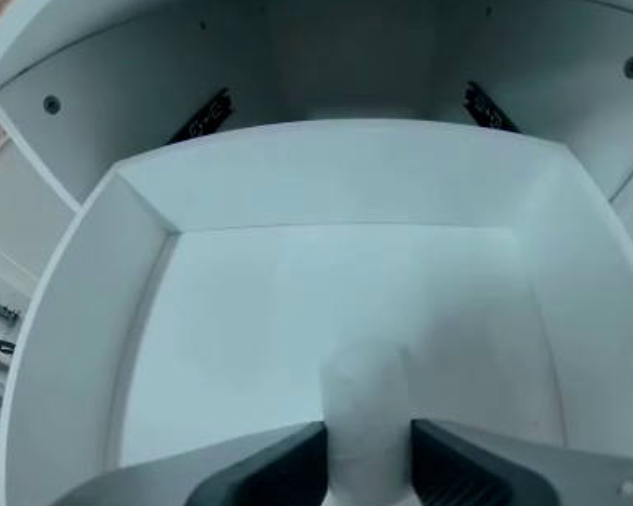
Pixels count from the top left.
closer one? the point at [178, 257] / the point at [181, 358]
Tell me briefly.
The point at [181, 358], by the look of it.
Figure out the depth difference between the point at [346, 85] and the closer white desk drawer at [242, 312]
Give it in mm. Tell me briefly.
Just about 383 millimeters.
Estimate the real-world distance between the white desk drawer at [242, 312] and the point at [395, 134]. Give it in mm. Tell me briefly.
Estimated: 147 millimeters.
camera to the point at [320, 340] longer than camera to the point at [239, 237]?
No.
